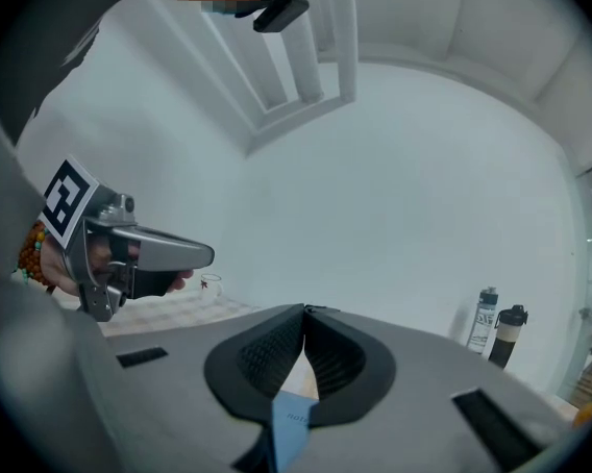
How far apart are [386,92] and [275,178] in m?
0.85

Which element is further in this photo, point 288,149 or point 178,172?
point 288,149

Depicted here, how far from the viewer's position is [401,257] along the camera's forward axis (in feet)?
1.62

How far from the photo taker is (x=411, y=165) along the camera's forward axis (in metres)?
0.53

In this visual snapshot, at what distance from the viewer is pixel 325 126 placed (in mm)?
676

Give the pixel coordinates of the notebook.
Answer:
[289,422]

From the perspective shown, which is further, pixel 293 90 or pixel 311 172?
pixel 293 90

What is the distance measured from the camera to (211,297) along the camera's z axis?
54.1 cm

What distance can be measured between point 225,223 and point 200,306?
39.4 cm

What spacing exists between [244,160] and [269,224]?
40.6 cm

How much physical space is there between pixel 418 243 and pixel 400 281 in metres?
0.16

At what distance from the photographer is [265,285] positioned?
616 mm

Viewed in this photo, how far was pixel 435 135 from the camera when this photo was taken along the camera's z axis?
0.51 m

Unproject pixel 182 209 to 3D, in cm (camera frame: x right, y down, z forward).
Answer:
(-42.2, -9.3, 51.2)

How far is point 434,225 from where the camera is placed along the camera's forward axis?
47.3cm

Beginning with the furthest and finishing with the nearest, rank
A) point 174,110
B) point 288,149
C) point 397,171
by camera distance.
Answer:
point 288,149 → point 397,171 → point 174,110

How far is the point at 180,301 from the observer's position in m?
0.46

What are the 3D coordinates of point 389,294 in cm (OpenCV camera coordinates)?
(32.3, 20.7, 48.4)
